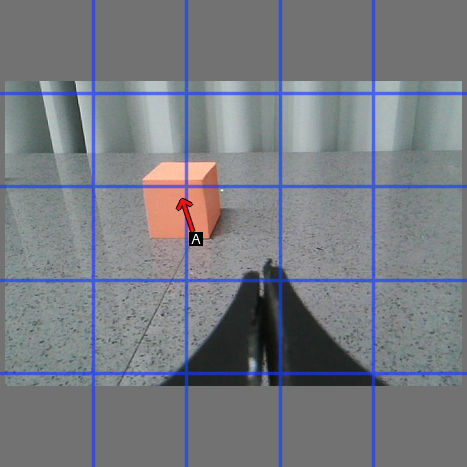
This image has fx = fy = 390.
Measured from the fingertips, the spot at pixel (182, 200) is 10.7 in away.
